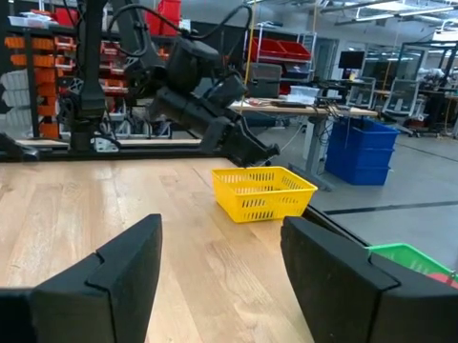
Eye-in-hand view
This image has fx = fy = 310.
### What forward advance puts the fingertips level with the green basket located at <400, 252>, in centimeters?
19.5 centimeters.

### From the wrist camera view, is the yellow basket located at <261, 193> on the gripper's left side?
No.

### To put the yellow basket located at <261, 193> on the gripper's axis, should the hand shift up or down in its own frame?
Down.

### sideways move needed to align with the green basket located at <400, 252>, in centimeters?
Right by 22.6 centimeters.

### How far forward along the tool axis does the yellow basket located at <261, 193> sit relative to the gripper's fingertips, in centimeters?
33.2 centimeters.

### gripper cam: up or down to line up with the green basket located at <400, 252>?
Down.

